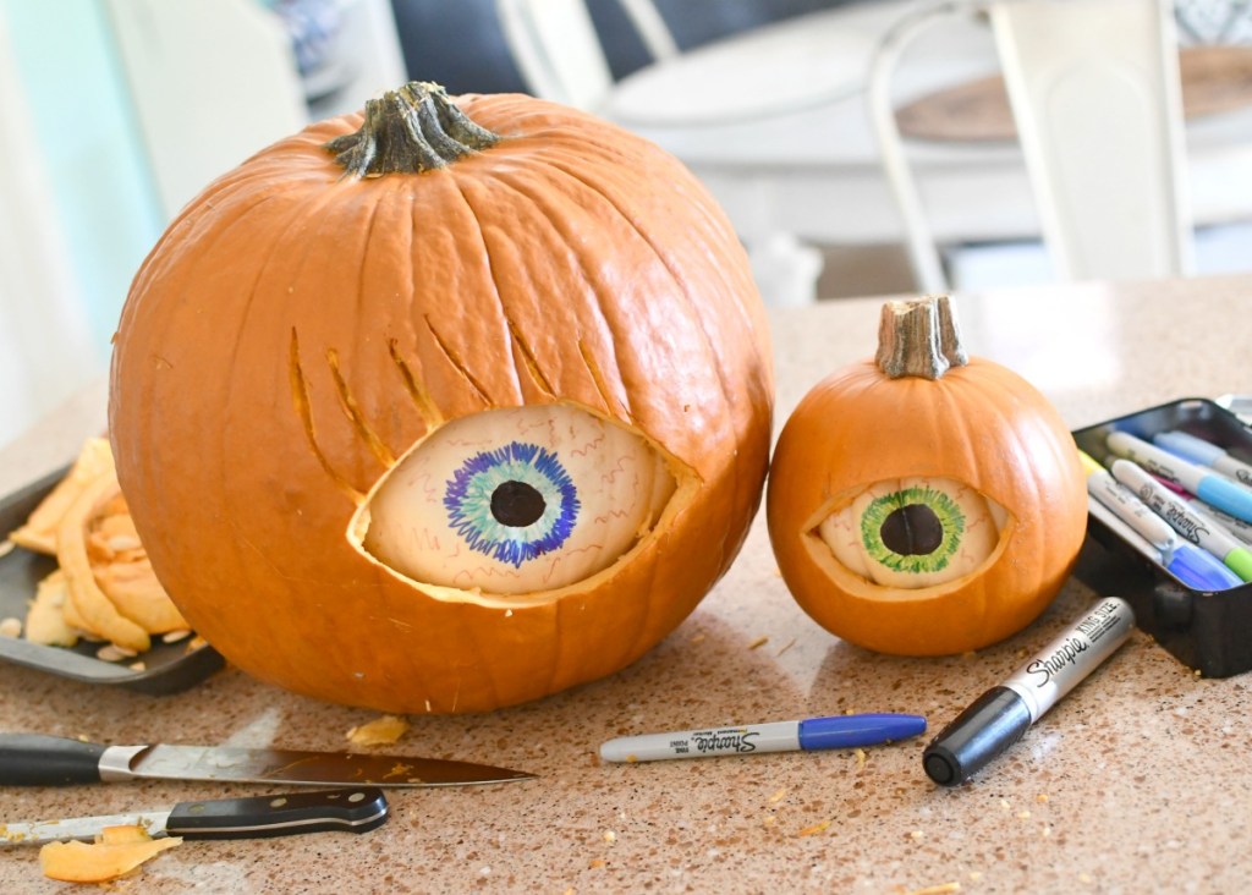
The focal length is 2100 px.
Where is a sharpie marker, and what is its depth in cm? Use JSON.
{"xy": [768, 739], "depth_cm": 89.1}
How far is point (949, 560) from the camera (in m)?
0.902
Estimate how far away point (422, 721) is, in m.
0.958
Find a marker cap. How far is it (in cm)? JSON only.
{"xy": [857, 730], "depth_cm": 88.2}
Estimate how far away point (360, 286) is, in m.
0.853
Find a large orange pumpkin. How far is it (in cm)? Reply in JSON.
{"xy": [445, 404], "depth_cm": 84.2}
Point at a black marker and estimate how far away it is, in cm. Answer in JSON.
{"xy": [1027, 695], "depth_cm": 87.3}
